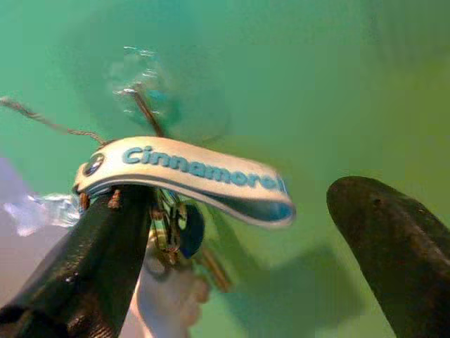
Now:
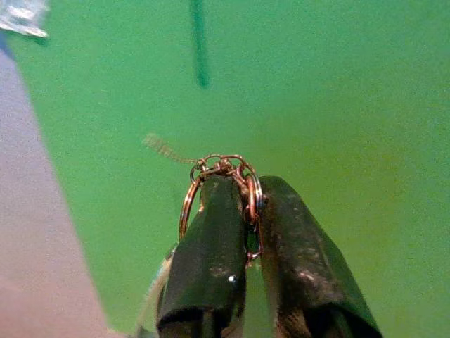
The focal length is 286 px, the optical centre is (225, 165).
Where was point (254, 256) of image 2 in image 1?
on the gripper
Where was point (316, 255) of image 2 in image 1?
on the gripper
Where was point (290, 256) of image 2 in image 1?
on the gripper
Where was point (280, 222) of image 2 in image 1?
on the gripper
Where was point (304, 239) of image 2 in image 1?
on the gripper
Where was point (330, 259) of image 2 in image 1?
on the gripper
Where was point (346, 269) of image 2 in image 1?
on the gripper
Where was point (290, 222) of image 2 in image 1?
on the gripper
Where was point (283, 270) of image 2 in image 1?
on the gripper
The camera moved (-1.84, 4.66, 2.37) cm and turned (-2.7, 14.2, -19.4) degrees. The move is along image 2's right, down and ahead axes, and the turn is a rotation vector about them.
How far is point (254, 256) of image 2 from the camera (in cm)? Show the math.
In image 1: it moves with the camera, so can't triangulate
Depth by eye ≈ 8.3 cm
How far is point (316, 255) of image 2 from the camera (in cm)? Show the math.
In image 1: it moves with the camera, so can't triangulate
Depth by eye ≈ 6.1 cm
